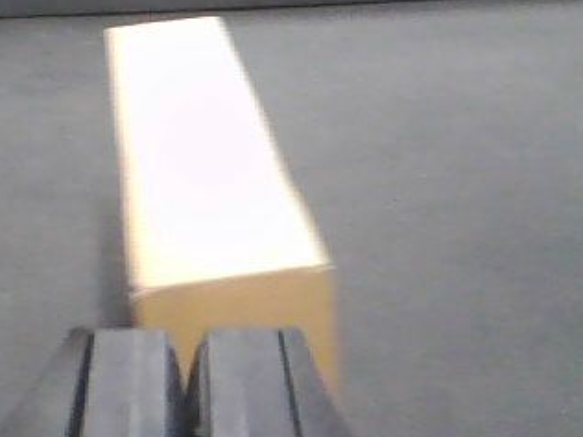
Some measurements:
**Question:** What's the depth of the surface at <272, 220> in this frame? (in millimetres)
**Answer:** Its depth is about 280 mm.

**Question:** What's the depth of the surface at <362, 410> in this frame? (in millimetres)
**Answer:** Its depth is about 430 mm.

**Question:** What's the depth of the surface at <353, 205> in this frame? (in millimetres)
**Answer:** Its depth is about 584 mm.

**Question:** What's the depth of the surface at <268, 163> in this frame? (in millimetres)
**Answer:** Its depth is about 314 mm.

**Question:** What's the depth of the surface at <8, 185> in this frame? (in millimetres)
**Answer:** Its depth is about 596 mm.

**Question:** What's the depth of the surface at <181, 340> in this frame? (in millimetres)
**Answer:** Its depth is about 260 mm.

